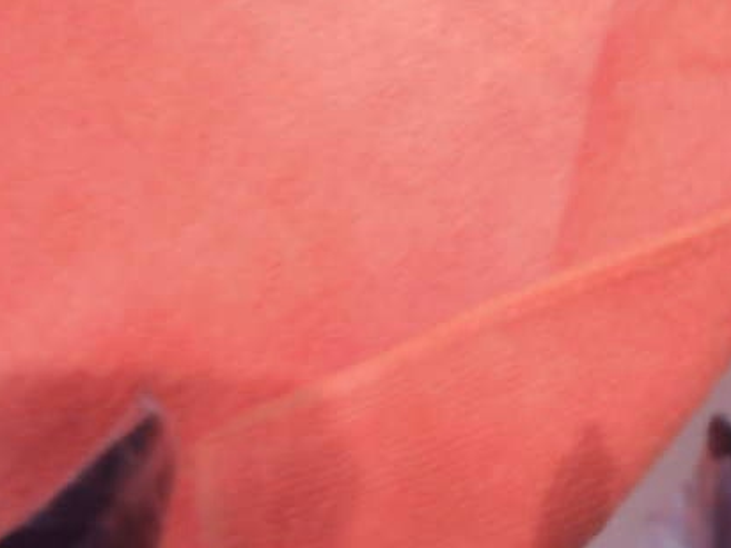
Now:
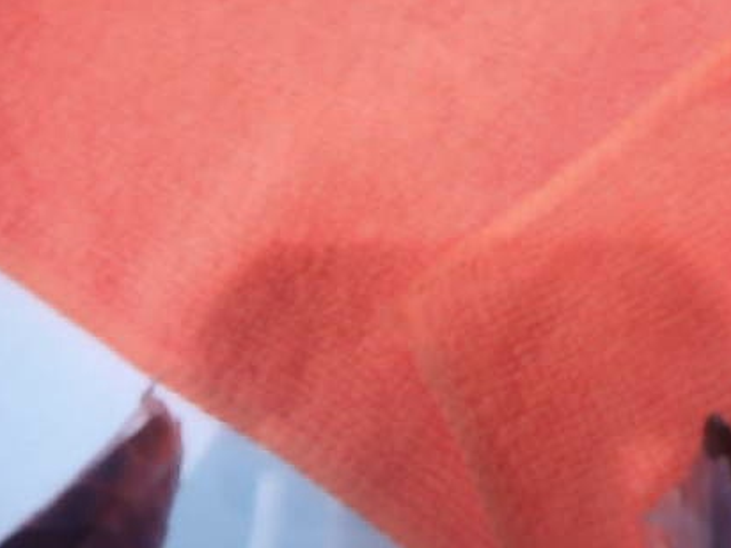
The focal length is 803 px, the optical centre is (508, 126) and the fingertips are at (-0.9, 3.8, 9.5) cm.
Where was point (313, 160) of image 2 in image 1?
[134, 299]
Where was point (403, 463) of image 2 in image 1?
out of view
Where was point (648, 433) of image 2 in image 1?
out of view
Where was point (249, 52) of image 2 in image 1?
[94, 182]
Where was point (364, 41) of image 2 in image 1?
[209, 200]
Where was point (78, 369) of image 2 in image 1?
out of view
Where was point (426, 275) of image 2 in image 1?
[221, 431]
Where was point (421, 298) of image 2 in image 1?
[212, 449]
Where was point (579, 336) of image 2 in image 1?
[349, 512]
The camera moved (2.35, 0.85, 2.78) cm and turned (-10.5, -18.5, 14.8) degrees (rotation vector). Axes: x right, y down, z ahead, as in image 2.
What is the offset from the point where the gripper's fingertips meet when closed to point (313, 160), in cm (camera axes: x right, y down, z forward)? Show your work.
In image 1: (134, 299)
Lens distortion: small
With the camera's turn undone = (134, 299) rotated by (10.5, 18.5, -14.8) degrees = (452, 190)
Shift in x = 452 - 313 = 139 px
Pixels from centre = 452 - 508 = -56 px
Depth = (focal length * move right - pixels from centre * move ahead) / shift = (803 * 2.35 - (-56) * 2.78) / 139 = (1887.05 - (-155.68)) / 139 = 2042.73 / 139 = 14.7 cm
Right of the camera = (x - centre x) * depth / focal length = (313 - 508) * 14.7 / 803 = -3.6 cm
Down from the camera = (y - centre y) * depth / focal length = (160 - 126) * 14.7 / 803 = 0.6 cm
Offset = (right, down, depth) - fingertips = (-3.6, 0.6, 14.7) - (-0.9, 3.8, 9.5) = (-2.7, -3.2, 5.2) cm
Is that point where the fingertips would close? no
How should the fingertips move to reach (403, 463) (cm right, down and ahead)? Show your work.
In image 1: out of view, so can't triangulate
Depth: about 13.2 cm
Right of the camera = (x - centre x) * depth / focal length = (403 - 508) * 13.2 / 803 = -1.7 cm
Down from the camera = (y - centre y) * depth / focal length = (463 - 126) * 13.2 / 803 = 5.5 cm
Offset = (right, down, depth) - fingertips = (-1.7, 5.5, 13.2) - (-0.9, 3.8, 9.5) = (-0.8, 1.7, 3.7) cm
Is that point where the fingertips would close? no
